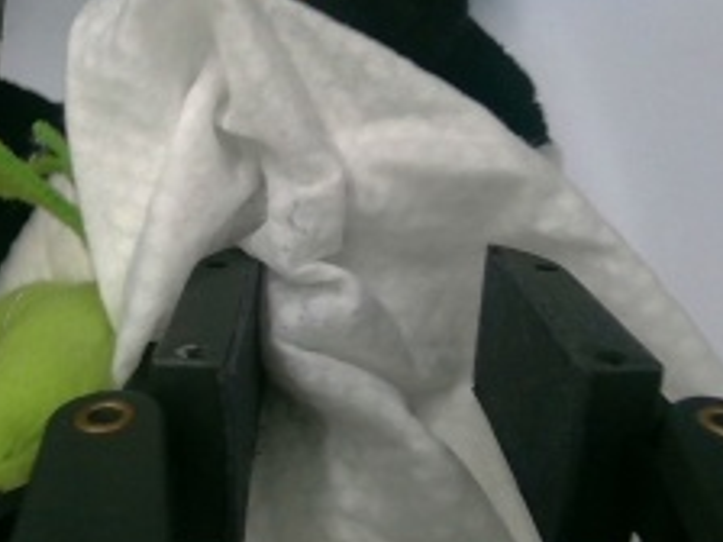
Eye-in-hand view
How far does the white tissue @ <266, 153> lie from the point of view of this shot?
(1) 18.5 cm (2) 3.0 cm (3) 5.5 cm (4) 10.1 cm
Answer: (4)
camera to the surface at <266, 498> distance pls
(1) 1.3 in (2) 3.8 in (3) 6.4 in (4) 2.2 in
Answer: (2)
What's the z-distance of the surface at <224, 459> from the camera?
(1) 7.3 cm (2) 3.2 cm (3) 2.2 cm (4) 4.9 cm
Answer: (1)
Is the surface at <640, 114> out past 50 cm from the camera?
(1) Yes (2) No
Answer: (2)
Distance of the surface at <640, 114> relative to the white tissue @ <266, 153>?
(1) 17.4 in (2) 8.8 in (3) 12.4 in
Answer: (2)
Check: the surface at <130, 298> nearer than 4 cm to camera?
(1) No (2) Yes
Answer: (1)
